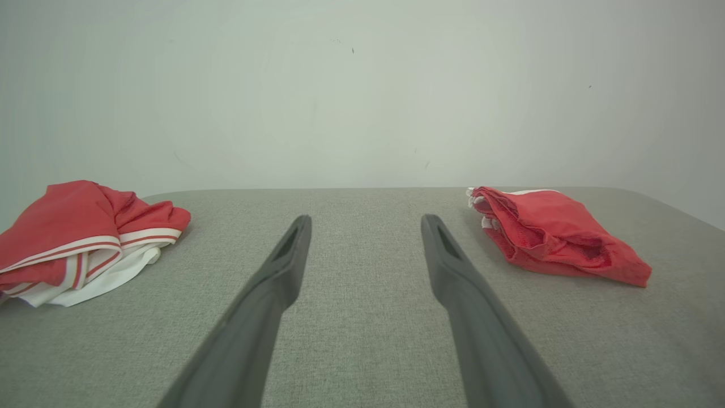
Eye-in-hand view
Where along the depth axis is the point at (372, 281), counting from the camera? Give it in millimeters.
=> 286 mm.
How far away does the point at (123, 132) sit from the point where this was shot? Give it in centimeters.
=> Maybe 59.6 cm.
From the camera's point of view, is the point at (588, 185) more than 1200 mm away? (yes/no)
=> No.
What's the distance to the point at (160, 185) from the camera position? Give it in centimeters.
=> About 65.3 cm from the camera.
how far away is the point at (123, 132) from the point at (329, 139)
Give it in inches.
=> 18.3 in
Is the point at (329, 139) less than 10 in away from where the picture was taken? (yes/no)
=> No.
